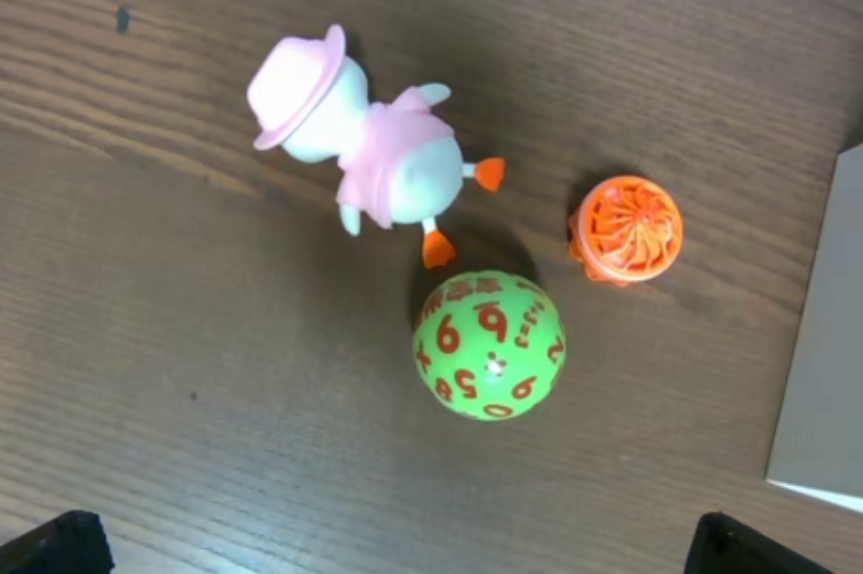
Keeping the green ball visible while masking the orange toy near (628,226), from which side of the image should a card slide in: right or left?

right

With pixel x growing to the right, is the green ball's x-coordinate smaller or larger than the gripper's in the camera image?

larger

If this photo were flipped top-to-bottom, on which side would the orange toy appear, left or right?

right

